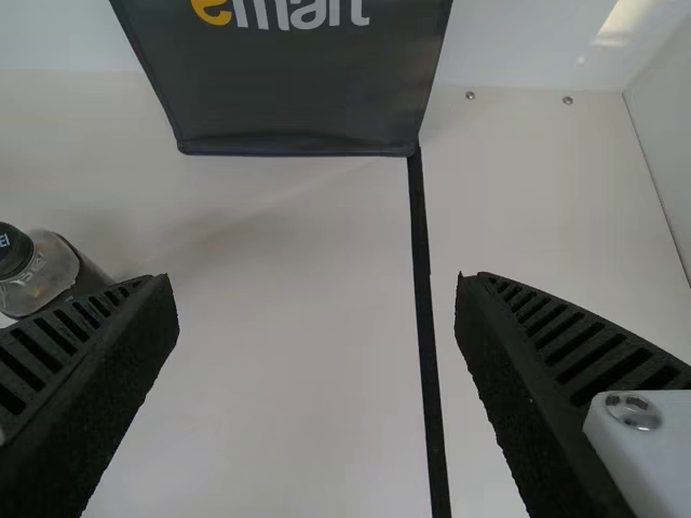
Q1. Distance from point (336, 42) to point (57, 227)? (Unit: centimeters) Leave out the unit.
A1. 36.6

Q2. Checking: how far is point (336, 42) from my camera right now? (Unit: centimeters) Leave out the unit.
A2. 37.9

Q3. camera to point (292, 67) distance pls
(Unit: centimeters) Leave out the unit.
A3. 40.5

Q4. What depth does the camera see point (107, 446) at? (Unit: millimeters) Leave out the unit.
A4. 81

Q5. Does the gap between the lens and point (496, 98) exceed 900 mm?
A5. no

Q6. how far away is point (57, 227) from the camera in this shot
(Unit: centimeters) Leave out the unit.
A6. 47.3

